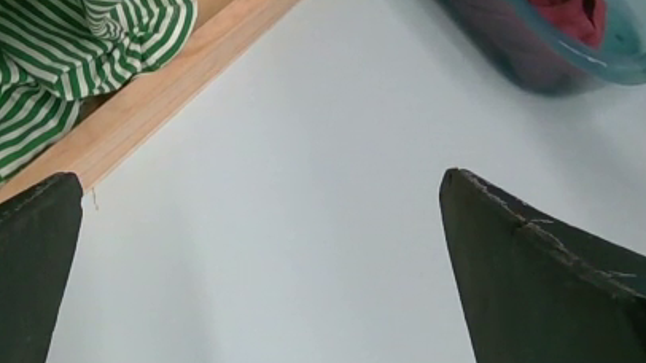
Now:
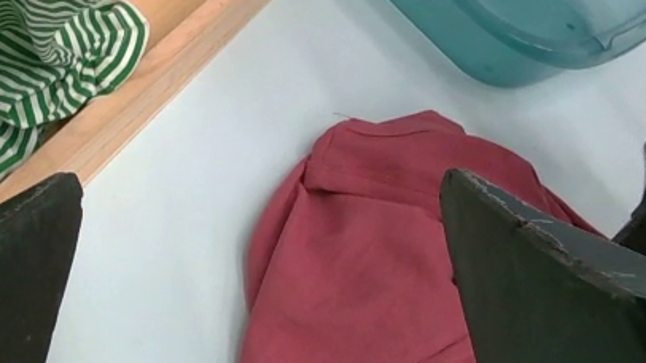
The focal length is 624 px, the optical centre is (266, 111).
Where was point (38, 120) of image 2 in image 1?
[83, 93]
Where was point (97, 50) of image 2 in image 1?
[146, 26]
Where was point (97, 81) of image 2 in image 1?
[143, 58]
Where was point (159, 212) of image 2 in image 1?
[194, 195]
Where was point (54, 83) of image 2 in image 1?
[101, 57]
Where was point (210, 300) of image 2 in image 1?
[240, 288]
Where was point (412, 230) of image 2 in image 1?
hidden
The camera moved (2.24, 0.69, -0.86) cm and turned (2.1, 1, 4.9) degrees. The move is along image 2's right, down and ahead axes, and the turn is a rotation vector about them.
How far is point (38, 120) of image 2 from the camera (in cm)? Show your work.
In image 1: (83, 93)
Lens distortion: small
Corrected for the turn = (83, 93) rotated by (-2.1, -1, -4.9) degrees = (71, 132)
Shift in x = 71 - 38 = 33 px
Pixels from centre = 71 - 266 = -195 px
Depth = (focal length * move right - pixels from centre * move ahead) / shift = (624 * 2.24 - (-195) * (-0.86)) / 33 = (1397.76 - 167.7) / 33 = 1230.06 / 33 = 37.3 cm
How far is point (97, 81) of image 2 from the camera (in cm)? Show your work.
In image 1: (143, 58)
Lens distortion: small
Corrected for the turn = (143, 58) rotated by (-2.1, -1, -4.9) degrees = (129, 92)
Shift in x = 129 - 97 = 32 px
Pixels from centre = 129 - 266 = -137 px
Depth = (focal length * move right - pixels from centre * move ahead) / shift = (624 * 2.24 - (-137) * (-0.86)) / 32 = (1397.76 - 117.82) / 32 = 1279.94 / 32 = 40.0 cm
